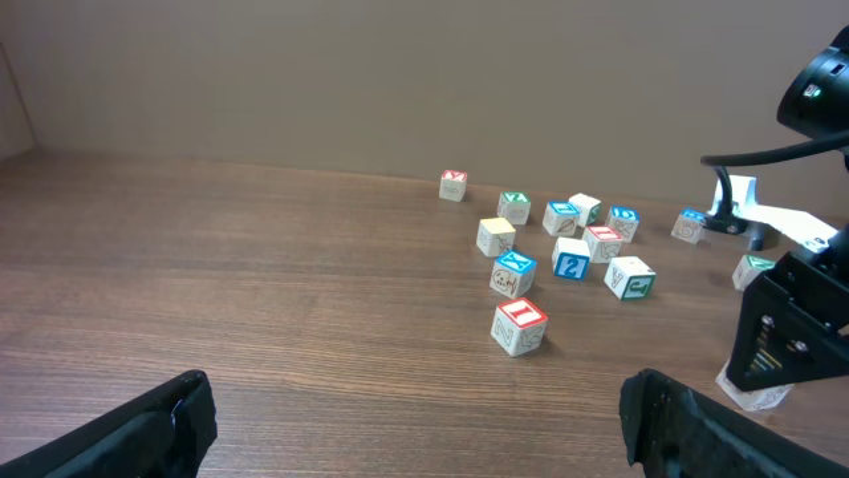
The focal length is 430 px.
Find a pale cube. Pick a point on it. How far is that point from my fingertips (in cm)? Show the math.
Where the fingertips would meet: pixel (420, 393), depth ≈ 9.5 cm
Pale cube: pixel (520, 320), depth ≈ 33.0 cm
Ahead = object depth - fingertip depth = 33.0 - 9.5 = 23.5 cm
Right of the fingertips ≈ 7.4 cm
Down from the fingertips ≈ 2.7 cm
Distance = √(ahead² + right² + down²) = √(23.5² + 7.4² + 2.7²) = 24.8 cm
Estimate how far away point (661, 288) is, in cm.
44.0
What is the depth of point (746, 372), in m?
0.293
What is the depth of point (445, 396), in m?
0.300
